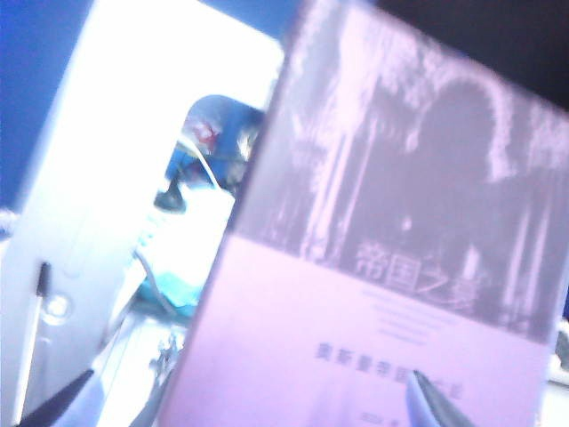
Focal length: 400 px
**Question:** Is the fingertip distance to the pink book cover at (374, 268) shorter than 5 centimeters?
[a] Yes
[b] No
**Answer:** b

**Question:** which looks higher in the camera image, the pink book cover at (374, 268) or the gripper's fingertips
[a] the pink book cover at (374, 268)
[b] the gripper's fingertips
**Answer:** a

